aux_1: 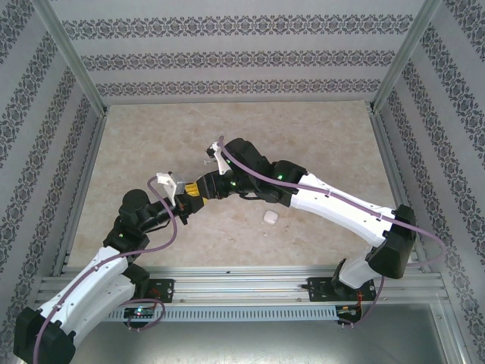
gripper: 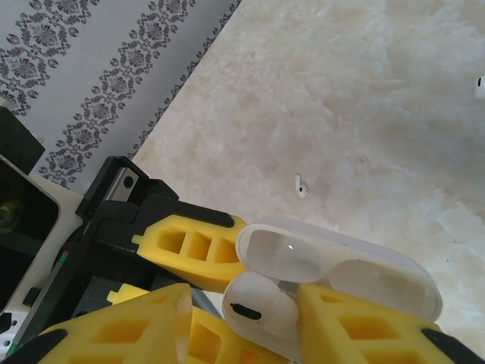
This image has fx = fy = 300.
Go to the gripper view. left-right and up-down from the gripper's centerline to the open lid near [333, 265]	Right 2.6 cm, then up 1.4 cm.
